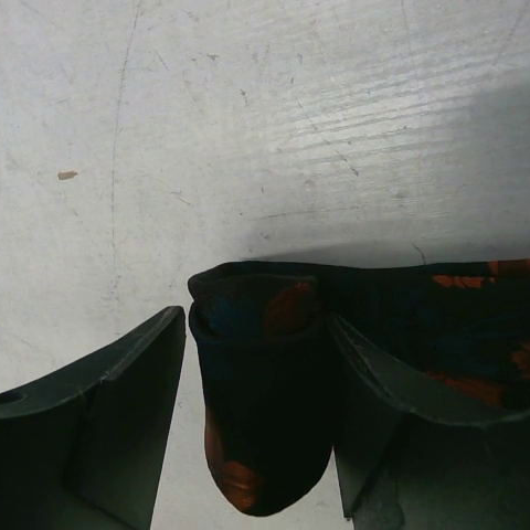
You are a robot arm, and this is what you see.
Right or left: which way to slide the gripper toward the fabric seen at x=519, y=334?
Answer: right
